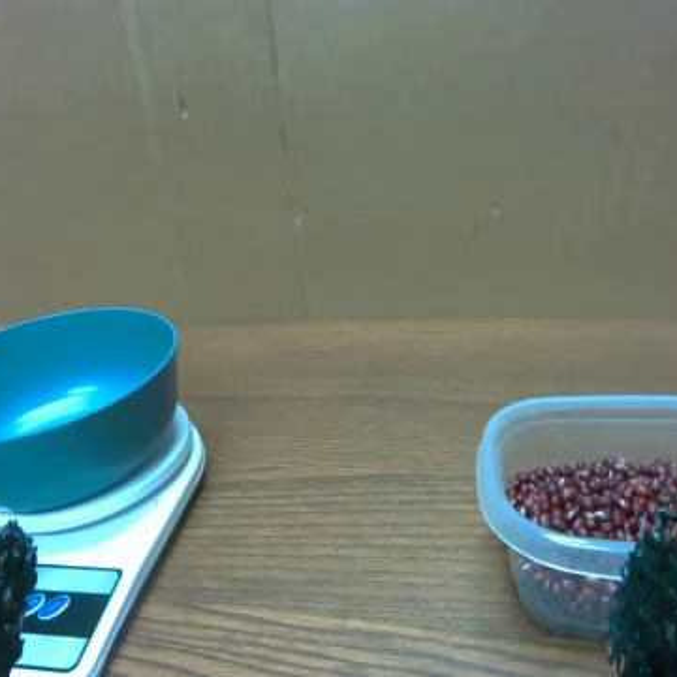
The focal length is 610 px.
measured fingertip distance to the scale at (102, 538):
29cm
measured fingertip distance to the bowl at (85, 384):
40cm
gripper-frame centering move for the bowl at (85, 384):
left by 18cm; down by 15cm
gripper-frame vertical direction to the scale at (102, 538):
down
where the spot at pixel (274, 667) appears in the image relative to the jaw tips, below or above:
below
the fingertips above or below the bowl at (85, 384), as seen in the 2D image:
below
